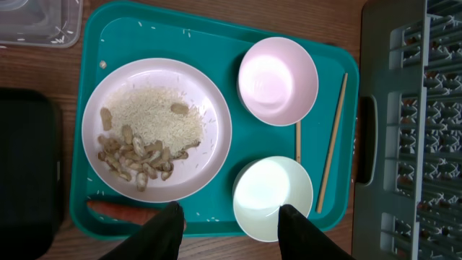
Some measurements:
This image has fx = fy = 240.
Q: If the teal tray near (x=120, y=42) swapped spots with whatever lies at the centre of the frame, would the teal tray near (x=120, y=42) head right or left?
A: right
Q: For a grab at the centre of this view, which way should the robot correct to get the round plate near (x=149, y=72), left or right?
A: left
